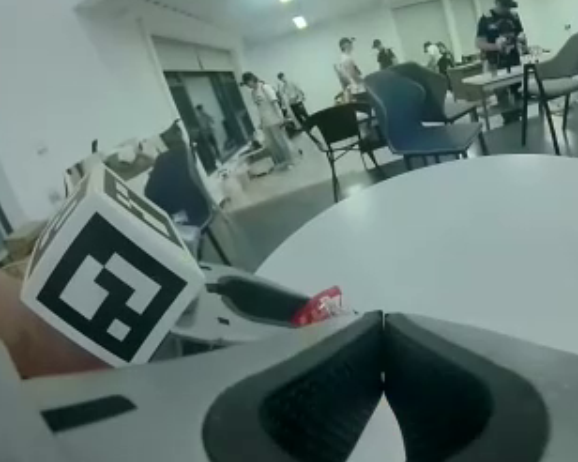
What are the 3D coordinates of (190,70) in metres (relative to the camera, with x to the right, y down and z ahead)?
(-1.842, -2.625, 4.546)

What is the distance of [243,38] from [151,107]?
10.353 ft

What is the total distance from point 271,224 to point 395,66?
1522 millimetres

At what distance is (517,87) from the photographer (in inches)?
79.49

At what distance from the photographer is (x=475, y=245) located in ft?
0.816

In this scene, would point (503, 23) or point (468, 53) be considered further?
point (468, 53)

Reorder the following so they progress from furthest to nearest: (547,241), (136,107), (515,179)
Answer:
(136,107) > (515,179) > (547,241)

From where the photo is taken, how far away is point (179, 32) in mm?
3899

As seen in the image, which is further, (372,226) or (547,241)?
(372,226)

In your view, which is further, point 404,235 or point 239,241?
point 239,241

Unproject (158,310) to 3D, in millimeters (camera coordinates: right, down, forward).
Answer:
(-61, 37, 137)

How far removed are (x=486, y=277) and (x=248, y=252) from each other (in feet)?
6.425

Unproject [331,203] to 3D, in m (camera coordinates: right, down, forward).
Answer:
(0.322, -0.208, 2.220)

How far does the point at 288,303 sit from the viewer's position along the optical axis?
240mm

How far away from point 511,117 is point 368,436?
332.7cm

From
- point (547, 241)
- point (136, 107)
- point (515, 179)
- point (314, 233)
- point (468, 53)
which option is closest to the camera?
point (547, 241)

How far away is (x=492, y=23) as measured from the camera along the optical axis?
74.75 inches

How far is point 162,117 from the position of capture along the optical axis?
3.410 metres

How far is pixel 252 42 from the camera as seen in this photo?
495.4 cm

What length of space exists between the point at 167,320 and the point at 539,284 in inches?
10.08

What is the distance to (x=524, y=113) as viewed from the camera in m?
1.388

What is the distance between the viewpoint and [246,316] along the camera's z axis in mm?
203

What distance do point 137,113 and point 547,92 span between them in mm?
3809
